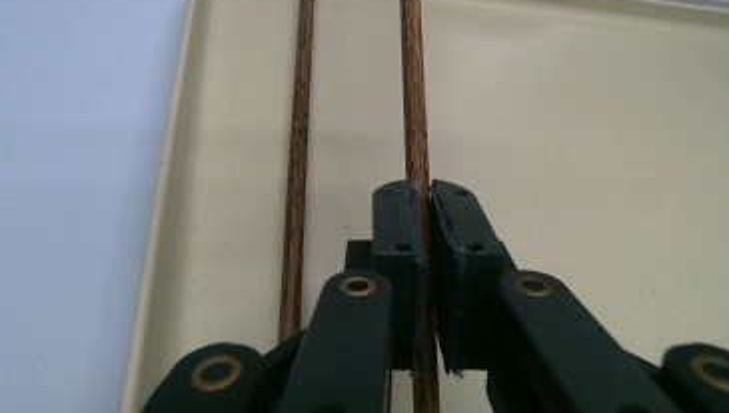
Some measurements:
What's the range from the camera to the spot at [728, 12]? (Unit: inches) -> approximately 10.7 inches
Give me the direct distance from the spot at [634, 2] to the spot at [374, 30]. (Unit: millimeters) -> approximately 173 millimeters
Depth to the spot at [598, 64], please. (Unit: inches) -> approximately 9.0 inches
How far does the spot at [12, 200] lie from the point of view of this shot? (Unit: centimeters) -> approximately 12.8 centimeters
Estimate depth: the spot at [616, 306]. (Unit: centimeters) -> approximately 14.7 centimeters
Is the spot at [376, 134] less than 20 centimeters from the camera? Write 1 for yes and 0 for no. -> 1
